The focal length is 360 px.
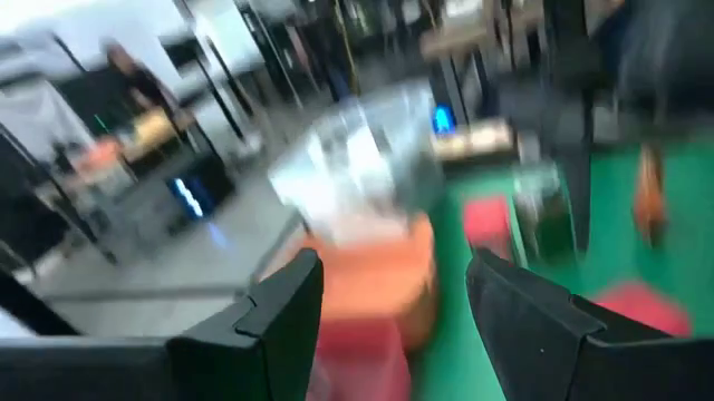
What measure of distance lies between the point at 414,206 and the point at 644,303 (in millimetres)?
264

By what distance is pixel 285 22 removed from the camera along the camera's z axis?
4.52 metres

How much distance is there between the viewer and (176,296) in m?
2.48

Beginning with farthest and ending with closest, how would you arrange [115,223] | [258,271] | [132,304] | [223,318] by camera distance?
[115,223] → [132,304] → [258,271] → [223,318]

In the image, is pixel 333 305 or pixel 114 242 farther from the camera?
pixel 114 242

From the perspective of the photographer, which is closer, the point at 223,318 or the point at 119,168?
the point at 223,318

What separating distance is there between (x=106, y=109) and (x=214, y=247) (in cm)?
197.8

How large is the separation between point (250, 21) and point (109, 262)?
10.801 ft

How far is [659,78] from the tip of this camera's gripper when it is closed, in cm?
19.2

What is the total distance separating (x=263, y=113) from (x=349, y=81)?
137.7cm

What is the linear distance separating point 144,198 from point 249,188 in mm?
972

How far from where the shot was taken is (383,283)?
1.621 ft

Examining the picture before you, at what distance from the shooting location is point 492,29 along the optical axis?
174.9 centimetres

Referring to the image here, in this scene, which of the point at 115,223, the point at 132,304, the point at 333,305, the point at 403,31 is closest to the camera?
the point at 333,305

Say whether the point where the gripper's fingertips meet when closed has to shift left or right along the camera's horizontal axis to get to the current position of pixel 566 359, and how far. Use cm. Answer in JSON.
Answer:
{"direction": "right", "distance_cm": 2.5}

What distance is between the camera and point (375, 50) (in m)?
4.41

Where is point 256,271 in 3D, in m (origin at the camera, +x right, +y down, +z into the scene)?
(-0.683, 0.442, 2.363)

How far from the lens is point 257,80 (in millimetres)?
4892

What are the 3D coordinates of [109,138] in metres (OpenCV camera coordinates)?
(-2.342, -0.610, 3.346)

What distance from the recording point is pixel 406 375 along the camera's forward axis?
1.132 ft

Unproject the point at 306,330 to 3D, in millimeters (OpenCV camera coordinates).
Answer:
(-13, 29, 84)

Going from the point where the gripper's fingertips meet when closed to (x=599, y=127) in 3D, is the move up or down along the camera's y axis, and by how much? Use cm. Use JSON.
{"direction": "up", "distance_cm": 6.8}

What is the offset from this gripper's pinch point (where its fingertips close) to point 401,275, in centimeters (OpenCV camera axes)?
(4.5, 7.9, 38.1)

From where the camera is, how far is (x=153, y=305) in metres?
2.50

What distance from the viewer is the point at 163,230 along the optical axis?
11.590 ft

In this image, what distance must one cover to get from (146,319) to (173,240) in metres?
1.15

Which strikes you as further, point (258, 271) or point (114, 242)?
point (114, 242)
